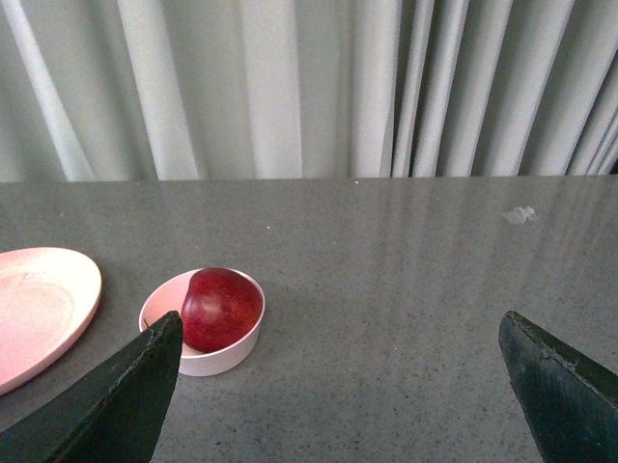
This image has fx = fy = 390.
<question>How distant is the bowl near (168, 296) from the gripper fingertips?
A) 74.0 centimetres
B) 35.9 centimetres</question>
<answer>B)</answer>
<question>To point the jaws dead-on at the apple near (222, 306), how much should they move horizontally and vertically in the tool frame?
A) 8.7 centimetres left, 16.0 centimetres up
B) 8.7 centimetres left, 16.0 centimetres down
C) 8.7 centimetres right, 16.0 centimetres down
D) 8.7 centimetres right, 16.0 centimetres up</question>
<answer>B)</answer>
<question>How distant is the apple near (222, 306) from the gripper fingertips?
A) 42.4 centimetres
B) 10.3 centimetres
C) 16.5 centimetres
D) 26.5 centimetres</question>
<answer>D)</answer>
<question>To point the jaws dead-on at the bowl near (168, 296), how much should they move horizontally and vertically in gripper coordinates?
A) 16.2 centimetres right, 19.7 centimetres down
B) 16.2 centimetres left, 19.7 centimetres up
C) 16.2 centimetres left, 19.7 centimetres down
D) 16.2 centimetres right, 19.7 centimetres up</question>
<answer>C)</answer>
